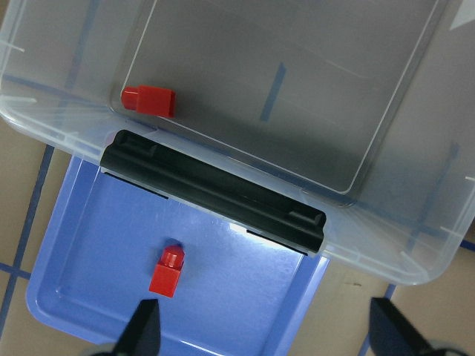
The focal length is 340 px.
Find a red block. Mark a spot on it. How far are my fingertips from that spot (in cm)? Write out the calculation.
Where the fingertips would meet: pixel (265, 302), depth ≈ 16.0 cm
Red block: pixel (151, 100), depth ≈ 38.7 cm
Ahead = object depth − fingertip depth = 38.7 − 16.0 = 22.7 cm
Right of the fingertips ≈ -11.3 cm
Down from the fingertips ≈ -14.6 cm
Straight-line distance = √(ahead² + right² + down²) = √(22.7² + (-11.3)² + (-14.6)²) = 29.3 cm
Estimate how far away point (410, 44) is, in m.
0.41
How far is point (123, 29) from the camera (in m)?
0.41
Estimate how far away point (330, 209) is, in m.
0.41
